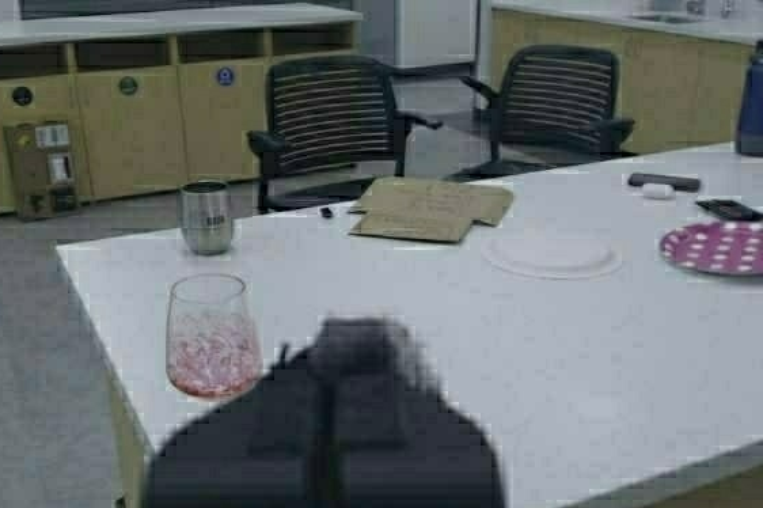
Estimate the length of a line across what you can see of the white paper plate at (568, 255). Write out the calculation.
Actual span ≈ 20.4 cm
Opposite edges: (485, 255), (619, 255)
Apparent span = 619 - 485 = 134 px
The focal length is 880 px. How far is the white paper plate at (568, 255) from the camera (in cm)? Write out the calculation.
Distance = focal length × actual span / apparent span = 880 × 20.4 / 134 = 134.0 cm
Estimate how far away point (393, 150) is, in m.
2.569
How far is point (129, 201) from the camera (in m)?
4.246
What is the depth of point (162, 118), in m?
4.137
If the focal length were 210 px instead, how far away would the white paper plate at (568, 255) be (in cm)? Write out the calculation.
Distance = focal length × actual span / apparent span = 210 × 20.4 / 134 = 32.0 cm
